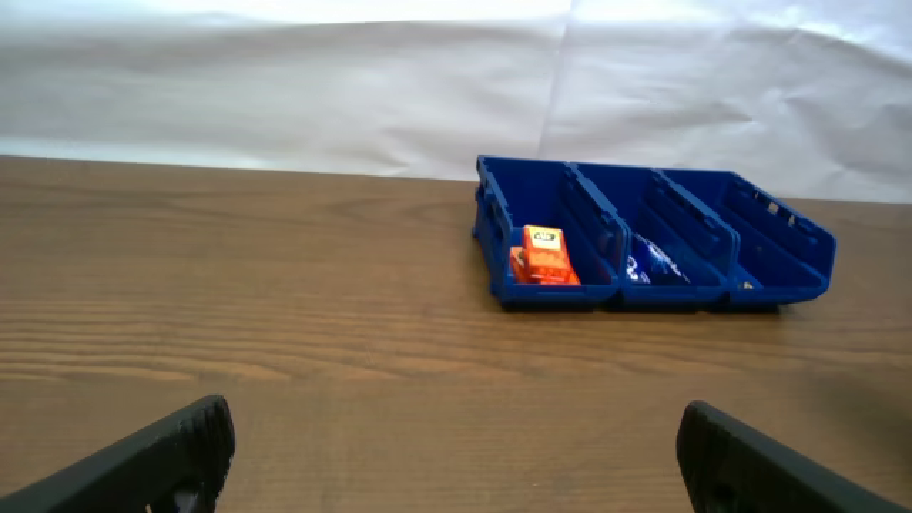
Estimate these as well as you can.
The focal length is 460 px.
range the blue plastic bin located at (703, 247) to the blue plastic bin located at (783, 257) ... 9.1 centimetres
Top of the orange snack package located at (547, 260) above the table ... 5.2 centimetres
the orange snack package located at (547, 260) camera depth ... 39.2 centimetres
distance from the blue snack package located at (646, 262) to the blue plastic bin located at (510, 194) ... 15.3 centimetres
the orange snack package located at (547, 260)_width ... 3.7 centimetres
